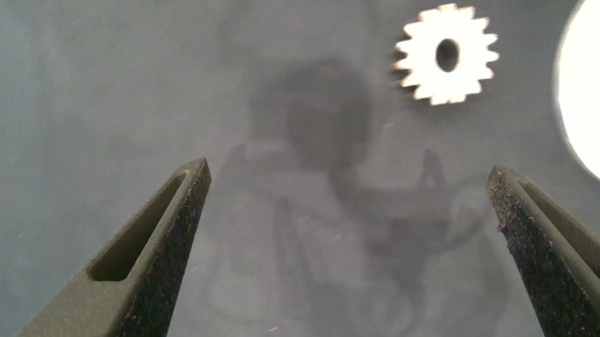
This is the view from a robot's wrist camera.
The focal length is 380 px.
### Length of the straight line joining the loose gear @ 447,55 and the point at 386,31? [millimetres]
Estimated: 32 millimetres.

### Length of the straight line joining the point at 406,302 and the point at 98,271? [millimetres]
Estimated: 182 millimetres.

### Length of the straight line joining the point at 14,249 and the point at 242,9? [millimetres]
Estimated: 176 millimetres.

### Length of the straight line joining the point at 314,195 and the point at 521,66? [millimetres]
Estimated: 128 millimetres.

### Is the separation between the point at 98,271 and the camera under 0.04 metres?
No.

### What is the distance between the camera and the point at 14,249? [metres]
About 0.208 metres.

